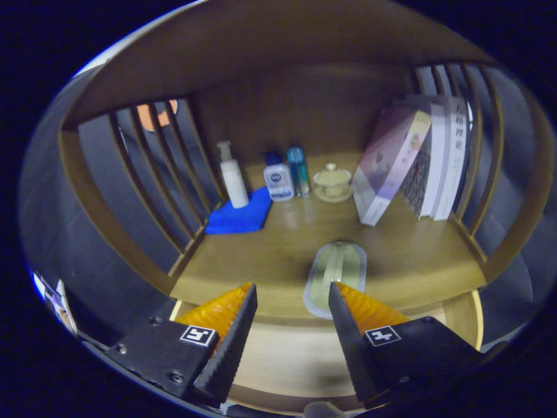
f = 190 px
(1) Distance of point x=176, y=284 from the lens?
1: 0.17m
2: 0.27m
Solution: 2
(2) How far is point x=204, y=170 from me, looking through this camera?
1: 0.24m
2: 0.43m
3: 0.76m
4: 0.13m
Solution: 2
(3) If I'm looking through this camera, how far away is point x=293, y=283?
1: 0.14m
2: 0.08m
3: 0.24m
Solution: 3
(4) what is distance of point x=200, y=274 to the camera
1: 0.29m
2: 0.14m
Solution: 1
